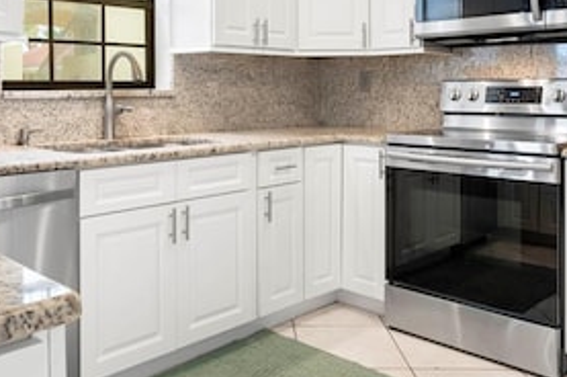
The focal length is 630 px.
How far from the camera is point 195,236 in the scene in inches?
106

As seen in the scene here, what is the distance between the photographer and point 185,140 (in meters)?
3.09

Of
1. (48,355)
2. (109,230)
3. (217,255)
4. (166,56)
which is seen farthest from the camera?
(166,56)

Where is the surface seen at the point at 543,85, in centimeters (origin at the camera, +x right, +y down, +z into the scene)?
(128, -52, 316)

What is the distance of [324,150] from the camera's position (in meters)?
3.26

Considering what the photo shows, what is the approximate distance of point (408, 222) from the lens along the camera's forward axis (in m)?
3.09

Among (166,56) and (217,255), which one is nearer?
(217,255)

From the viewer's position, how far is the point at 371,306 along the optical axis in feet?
11.2

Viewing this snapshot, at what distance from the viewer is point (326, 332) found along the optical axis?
3152 millimetres

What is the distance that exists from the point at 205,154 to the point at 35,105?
84 centimetres

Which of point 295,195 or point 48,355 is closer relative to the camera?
point 48,355

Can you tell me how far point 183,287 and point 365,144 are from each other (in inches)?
46.4

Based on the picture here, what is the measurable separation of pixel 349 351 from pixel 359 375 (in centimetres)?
25

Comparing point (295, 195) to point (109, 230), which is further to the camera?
point (295, 195)

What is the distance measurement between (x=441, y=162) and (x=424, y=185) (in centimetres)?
15

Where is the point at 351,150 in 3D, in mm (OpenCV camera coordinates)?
(341, -208, 3271)

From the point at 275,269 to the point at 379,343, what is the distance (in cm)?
58

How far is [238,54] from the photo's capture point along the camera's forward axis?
3599 mm

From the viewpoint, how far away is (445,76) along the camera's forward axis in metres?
3.56

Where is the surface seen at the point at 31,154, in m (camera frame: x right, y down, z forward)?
(-0.96, -0.13, 2.33)

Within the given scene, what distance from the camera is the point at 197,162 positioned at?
265 cm

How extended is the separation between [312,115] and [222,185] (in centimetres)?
156

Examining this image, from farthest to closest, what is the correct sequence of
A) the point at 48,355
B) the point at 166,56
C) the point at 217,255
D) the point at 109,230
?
1. the point at 166,56
2. the point at 217,255
3. the point at 109,230
4. the point at 48,355
